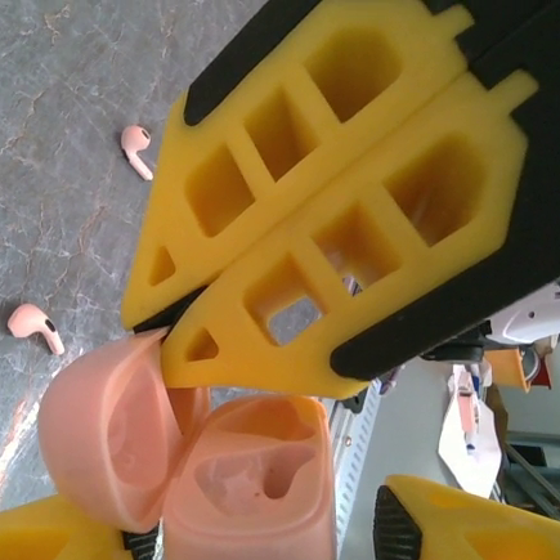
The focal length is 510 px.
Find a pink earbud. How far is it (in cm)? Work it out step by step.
Position in the image: (28, 321)
Opposite edges: (12, 315), (58, 335)
Span in pixels = sqrt((58 - 12)^2 + (335 - 315)^2) = 50 px
Actual span ≈ 2.3 cm
Distance from the camera = focal length * actual span / span in pixels = 510 * 2.3 / 50 = 23.5 cm
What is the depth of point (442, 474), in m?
0.769
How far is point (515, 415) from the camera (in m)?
3.309
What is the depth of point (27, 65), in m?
0.250
